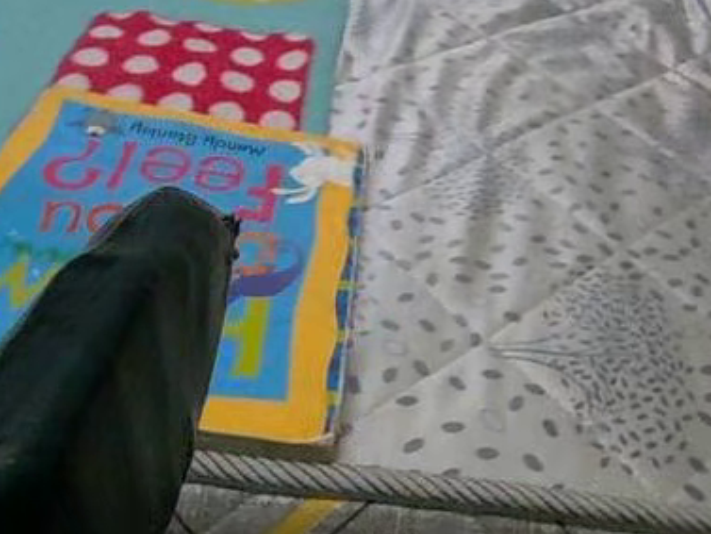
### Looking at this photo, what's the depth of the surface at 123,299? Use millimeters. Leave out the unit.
72

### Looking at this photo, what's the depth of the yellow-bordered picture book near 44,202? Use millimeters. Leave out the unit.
342

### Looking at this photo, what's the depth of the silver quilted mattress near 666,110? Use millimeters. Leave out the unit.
484

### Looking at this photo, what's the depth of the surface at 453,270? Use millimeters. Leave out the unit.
360

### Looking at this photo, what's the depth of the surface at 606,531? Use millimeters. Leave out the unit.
281

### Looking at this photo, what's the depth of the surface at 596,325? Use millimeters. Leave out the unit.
345

